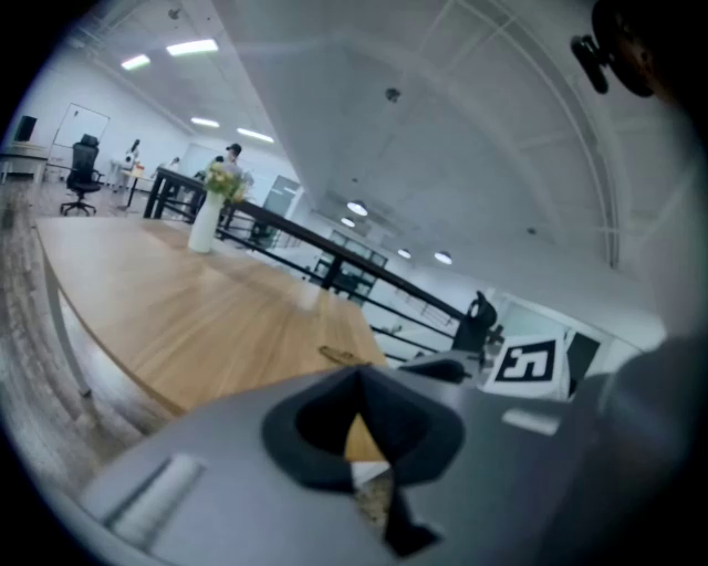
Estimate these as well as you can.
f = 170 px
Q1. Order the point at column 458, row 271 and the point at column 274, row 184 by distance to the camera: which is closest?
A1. The point at column 274, row 184 is the nearer one.

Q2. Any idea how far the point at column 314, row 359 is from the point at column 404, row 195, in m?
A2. About 4.88 meters apart.

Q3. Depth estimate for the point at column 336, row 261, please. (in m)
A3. Around 1.01 meters.

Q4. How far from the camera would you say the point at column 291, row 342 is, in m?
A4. It's about 0.36 meters away.

